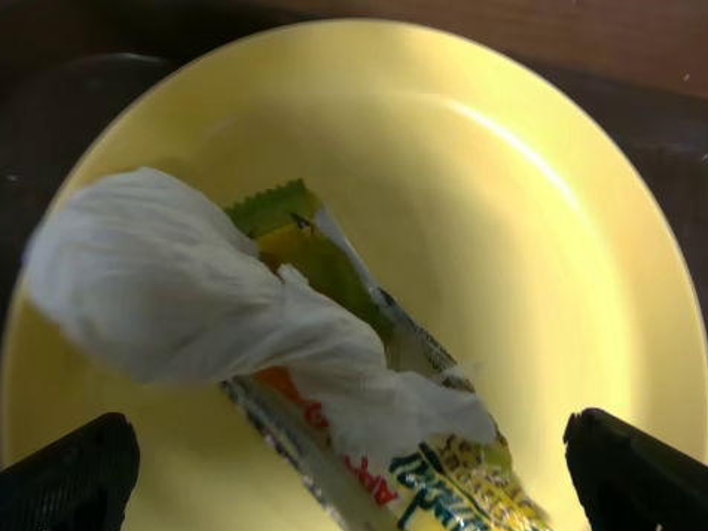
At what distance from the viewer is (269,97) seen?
0.131 m

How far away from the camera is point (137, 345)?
0.086m

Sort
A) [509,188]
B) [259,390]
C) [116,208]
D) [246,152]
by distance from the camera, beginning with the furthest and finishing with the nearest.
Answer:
[509,188] → [246,152] → [259,390] → [116,208]

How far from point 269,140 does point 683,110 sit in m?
0.166

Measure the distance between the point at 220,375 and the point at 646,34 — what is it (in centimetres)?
22.2

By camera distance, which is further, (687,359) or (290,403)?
(687,359)

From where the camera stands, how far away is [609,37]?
0.198m

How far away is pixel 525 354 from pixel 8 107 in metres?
0.161

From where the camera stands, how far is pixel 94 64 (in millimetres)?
130

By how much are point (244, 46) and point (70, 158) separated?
0.177ft

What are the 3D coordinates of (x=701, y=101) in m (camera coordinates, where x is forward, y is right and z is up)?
(0.193, 0.139, 0.066)

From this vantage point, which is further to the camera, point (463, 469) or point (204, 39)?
point (204, 39)

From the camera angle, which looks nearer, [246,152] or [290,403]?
[290,403]

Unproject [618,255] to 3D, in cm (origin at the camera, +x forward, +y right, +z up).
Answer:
(15.7, 8.6, 0.3)

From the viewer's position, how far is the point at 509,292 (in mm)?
153

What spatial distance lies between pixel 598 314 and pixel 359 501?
0.098 metres

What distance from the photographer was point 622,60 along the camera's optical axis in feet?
0.645

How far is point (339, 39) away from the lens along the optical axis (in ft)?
0.429

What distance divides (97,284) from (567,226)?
0.138 metres

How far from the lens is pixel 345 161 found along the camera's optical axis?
0.470 ft

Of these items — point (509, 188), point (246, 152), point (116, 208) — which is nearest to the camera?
point (116, 208)

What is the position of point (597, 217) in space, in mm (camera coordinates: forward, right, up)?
(157, 79, 15)

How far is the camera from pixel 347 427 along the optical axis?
11.3 centimetres
